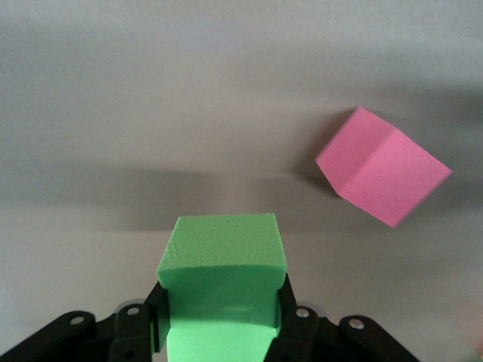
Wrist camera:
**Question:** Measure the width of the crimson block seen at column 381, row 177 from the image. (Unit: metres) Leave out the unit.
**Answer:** 0.059

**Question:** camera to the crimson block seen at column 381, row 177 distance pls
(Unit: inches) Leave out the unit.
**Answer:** 8.1

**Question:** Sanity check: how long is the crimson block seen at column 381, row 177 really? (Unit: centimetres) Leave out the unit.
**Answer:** 8.3

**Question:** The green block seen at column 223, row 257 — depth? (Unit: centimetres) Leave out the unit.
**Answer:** 13.7

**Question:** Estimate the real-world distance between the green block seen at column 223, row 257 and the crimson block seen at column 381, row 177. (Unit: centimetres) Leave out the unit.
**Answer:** 13.3

